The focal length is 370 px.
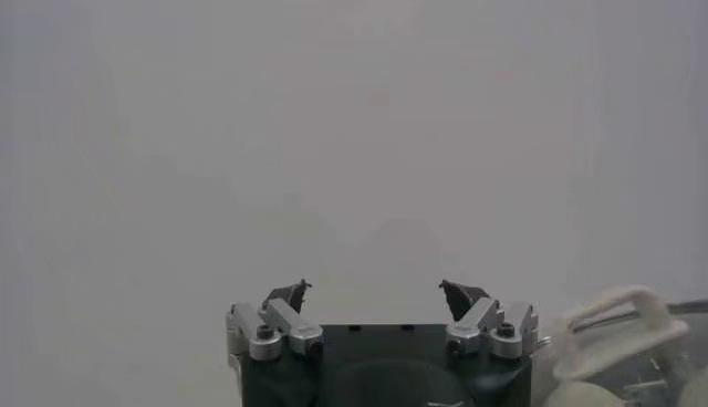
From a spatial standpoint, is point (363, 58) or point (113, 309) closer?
point (113, 309)

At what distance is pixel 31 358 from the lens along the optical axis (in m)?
0.596

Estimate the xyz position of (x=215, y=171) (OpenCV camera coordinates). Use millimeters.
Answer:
(-246, -66, 645)

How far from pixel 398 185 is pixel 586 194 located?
352 mm

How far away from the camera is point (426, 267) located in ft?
2.073

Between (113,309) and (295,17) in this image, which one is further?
(295,17)

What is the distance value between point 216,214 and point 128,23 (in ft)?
1.303

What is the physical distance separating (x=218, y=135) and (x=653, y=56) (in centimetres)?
87.2

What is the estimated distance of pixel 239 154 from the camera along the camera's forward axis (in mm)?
651

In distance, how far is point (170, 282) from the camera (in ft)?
2.022

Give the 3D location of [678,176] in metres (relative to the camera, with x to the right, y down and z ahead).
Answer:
(0.619, -0.063, 0.690)

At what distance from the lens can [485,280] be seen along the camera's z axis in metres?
0.632

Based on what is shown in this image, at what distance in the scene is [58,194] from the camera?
0.625 meters

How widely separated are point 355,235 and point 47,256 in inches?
20.63

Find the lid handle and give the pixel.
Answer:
[610, 325]

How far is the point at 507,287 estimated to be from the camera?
2.072 feet

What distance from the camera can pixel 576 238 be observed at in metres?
0.654
